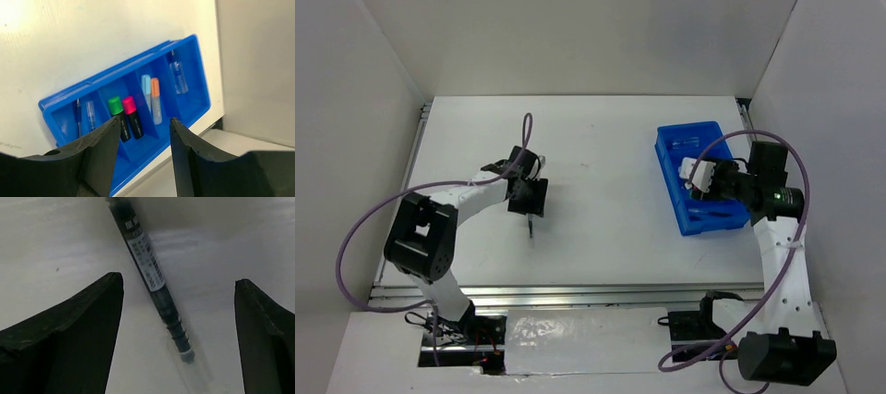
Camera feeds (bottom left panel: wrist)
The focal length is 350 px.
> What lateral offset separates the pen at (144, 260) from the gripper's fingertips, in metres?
Left: 0.016 metres
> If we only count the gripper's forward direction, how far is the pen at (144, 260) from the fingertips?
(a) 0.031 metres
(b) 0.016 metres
(b) 0.016 metres
